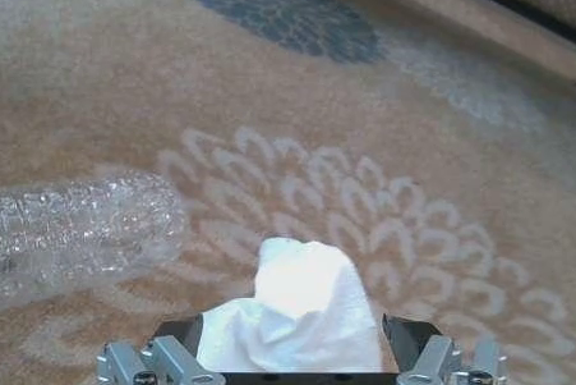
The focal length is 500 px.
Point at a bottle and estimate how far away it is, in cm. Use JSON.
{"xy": [9, 242], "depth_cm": 24.0}
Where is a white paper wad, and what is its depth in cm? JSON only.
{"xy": [295, 316], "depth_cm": 26.7}
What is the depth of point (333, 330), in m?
0.276
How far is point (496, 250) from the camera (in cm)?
50.2
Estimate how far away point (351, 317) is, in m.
0.283
